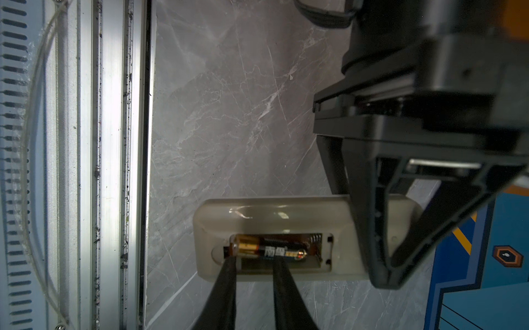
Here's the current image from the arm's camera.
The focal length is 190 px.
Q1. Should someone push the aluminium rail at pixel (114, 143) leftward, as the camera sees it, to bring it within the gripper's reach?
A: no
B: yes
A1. A: no

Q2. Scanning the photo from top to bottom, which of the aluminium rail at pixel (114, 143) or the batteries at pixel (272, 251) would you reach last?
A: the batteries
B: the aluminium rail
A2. A: the batteries

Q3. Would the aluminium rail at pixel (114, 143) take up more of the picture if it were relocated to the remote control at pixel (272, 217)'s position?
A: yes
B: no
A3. A: yes

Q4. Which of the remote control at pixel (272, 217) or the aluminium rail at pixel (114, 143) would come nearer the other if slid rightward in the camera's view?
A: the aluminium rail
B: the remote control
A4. A: the aluminium rail

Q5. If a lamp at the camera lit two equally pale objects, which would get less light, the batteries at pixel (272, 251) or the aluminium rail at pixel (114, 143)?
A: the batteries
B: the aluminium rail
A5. B: the aluminium rail

